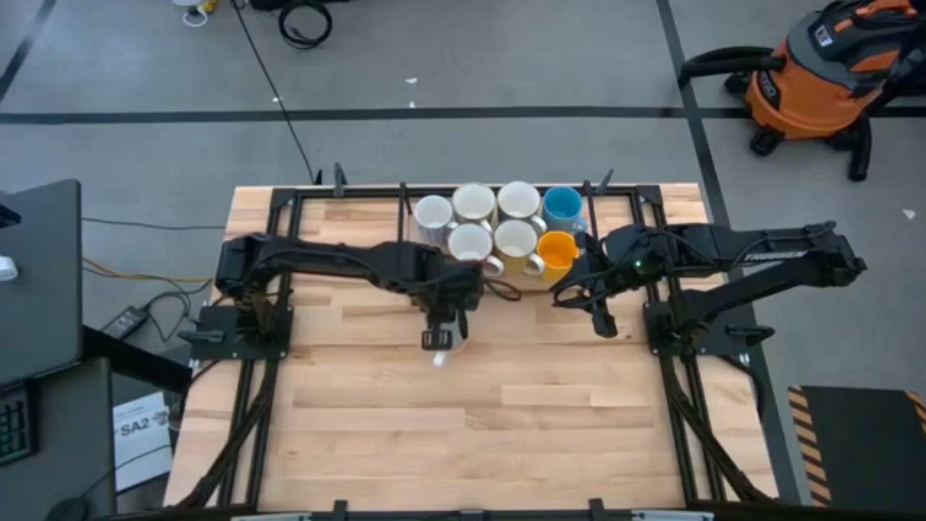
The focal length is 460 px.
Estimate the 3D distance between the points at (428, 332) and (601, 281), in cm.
31.5
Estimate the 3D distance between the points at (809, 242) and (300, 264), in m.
0.738
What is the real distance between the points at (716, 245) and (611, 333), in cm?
20.1
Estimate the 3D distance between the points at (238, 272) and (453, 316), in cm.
37.2
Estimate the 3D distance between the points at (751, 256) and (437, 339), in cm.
50.9
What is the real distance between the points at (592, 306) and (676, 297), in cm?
26.6
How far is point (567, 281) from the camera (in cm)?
80.8
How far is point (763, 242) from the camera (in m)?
0.671
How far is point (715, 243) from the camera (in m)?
0.663
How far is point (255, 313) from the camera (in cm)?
84.5
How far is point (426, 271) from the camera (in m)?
0.728
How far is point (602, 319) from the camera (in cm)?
72.6
